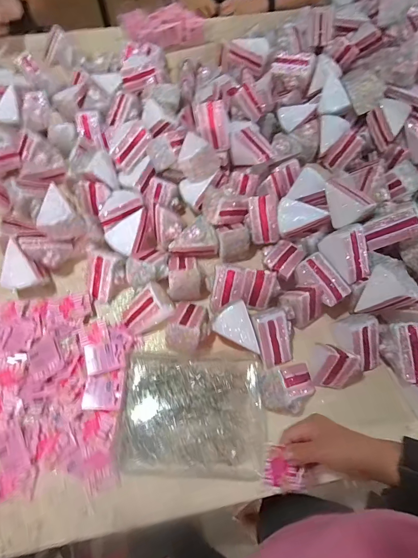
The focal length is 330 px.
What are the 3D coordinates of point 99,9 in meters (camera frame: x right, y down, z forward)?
(-0.728, -1.790, 2.166)

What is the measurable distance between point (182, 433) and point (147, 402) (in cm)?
7.3

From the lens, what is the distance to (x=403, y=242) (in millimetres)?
599

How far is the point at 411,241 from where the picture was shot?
0.588 meters

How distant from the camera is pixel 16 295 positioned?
1.954ft

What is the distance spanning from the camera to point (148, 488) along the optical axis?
47.6cm

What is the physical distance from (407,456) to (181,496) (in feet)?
1.008

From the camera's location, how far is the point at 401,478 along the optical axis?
36.4 cm

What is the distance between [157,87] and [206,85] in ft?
0.468

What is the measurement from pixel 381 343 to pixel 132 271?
43.8 cm

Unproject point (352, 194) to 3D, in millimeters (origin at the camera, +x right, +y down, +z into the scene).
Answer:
(253, -148, 573)

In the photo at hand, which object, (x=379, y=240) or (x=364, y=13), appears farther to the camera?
(x=364, y=13)

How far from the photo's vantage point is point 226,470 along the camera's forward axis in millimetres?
490

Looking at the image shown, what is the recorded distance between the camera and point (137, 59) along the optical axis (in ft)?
2.695

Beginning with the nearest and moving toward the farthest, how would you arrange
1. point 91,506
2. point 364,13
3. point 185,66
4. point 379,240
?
1. point 91,506
2. point 379,240
3. point 185,66
4. point 364,13

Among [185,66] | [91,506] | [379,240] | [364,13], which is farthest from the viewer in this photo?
[364,13]

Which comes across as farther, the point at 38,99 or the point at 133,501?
the point at 38,99

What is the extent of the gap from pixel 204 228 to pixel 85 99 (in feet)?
1.521

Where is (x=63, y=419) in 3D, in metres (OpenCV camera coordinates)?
(-0.225, 0.217, 0.502)

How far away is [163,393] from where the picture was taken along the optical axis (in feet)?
1.731

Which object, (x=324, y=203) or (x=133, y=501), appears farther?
(x=324, y=203)

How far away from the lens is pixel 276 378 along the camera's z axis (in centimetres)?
48.9

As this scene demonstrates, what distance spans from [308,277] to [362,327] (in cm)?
12.0
